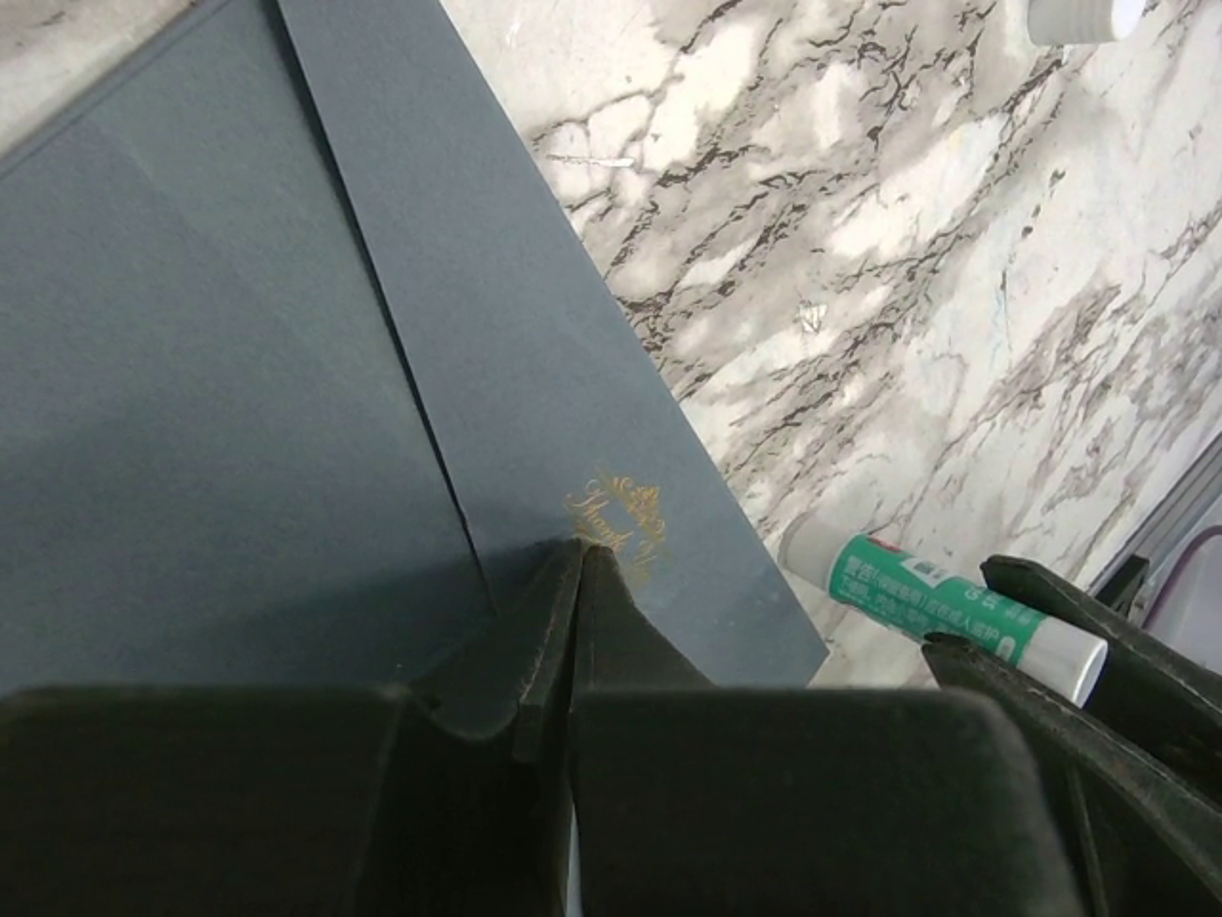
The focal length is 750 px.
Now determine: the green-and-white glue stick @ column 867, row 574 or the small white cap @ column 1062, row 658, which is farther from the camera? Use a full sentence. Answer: When the green-and-white glue stick @ column 867, row 574 and the small white cap @ column 1062, row 658 are compared by camera distance, the farther is the green-and-white glue stick.
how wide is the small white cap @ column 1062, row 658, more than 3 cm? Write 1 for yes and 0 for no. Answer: 0
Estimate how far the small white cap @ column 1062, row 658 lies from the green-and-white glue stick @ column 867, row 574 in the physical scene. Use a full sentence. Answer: The distance from the green-and-white glue stick @ column 867, row 574 to the small white cap @ column 1062, row 658 is 4.5 cm.
